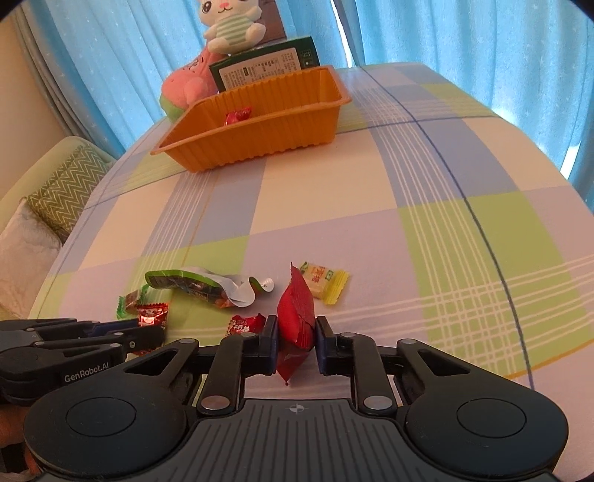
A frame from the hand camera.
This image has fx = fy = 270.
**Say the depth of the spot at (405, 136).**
32.2 cm.

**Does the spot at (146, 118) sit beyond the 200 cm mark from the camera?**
No.

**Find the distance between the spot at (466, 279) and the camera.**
18.4 cm.

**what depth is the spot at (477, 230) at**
20.7 cm.

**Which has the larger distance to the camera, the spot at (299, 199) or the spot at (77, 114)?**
The spot at (77, 114).

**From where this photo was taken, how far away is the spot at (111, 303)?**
26.5 cm.

